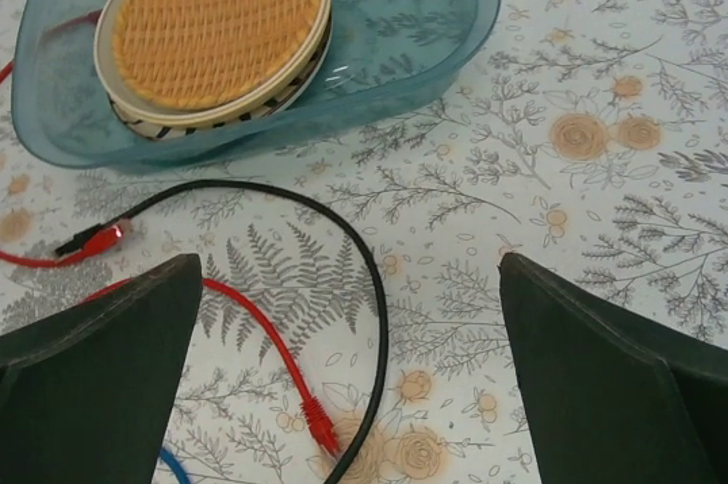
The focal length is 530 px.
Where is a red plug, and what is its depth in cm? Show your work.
Pixel: (321, 427)
Edge pixels: (307, 399), (336, 457)
Size in pixels = √((336 - 307)² + (457 - 399)²) = 65 px
Physical size ≈ 3.8 cm
Distance from the camera = focal length × physical size / size in pixels = 530 × 3.8 / 65 = 31.0 cm
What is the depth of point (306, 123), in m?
0.41
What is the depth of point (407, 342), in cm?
34.6
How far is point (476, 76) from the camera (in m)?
0.42
